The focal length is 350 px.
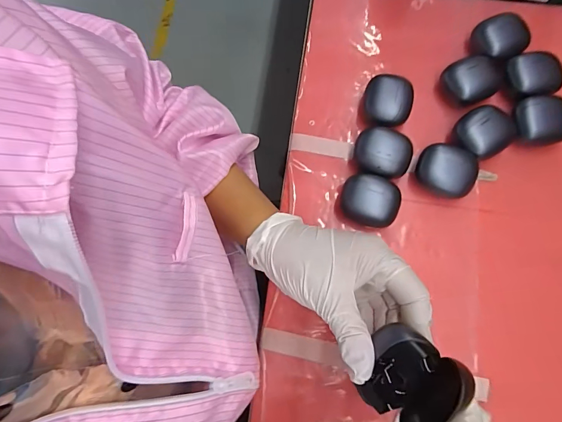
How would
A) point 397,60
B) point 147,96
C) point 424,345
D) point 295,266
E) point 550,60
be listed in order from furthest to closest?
point 397,60, point 550,60, point 147,96, point 295,266, point 424,345

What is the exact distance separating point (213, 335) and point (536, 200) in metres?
0.34

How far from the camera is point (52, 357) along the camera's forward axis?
186 mm

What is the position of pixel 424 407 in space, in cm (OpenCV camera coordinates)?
(8.8, 11.9, 21.0)

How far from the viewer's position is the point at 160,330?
223mm

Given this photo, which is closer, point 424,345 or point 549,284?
point 424,345

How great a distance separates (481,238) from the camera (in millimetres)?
350

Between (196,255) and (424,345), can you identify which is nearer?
(424,345)

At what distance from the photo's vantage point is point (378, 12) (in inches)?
16.85

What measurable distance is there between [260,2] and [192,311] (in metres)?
1.91

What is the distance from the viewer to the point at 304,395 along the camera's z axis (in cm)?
32.0

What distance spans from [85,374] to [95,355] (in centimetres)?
1.5

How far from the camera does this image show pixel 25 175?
118 mm

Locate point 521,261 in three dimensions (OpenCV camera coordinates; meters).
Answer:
(0.239, 0.050, 0.342)

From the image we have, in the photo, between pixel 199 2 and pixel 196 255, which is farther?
pixel 199 2

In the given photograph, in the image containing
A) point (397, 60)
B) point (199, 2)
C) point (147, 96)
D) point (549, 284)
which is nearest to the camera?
point (147, 96)

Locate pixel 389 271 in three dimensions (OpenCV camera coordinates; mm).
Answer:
(68, 38, 217)

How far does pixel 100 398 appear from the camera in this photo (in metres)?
0.20

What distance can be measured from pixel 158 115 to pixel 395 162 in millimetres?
226

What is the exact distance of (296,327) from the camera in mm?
335

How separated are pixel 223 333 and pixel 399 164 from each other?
0.23 meters

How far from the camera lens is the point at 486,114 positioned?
34.9 cm

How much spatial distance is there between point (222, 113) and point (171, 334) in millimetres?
185
